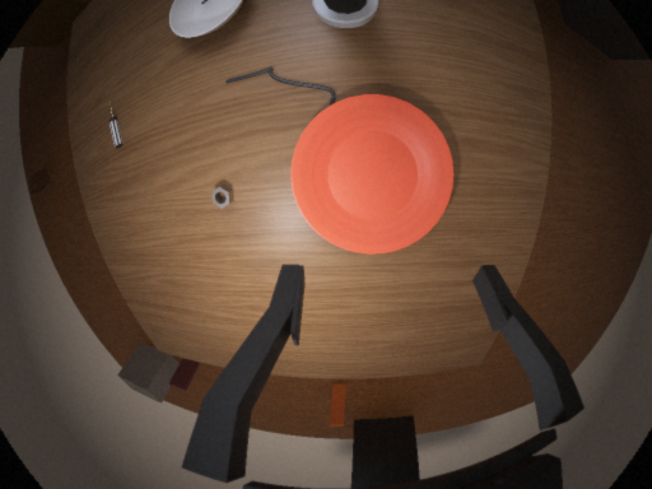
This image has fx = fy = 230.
Operator: In terms of distance from the camera, does the surface at column 535, row 222 exceed the bowl near column 203, row 17? (Y/N)
Robot: Y.
Operator: 30 in: is the plate near column 372, row 173 farther than that from the camera? (Y/N)
Robot: N.
Operator: I'd like to know how much farther the screwdriver near column 115, row 130 is than the surface at column 508, row 116 from where the camera is. I need it in inches.
Robot: 1.6
Operator: Report the depth value at the surface at column 340, row 78. I need it in inches.
Robot: 10.3
Operator: depth from camera for the nut near column 219, row 199
I need it in inches.
Robot: 13.9
Operator: Give me the range from the camera to the surface at column 355, row 139. I need it in inches.
Robot: 11.7
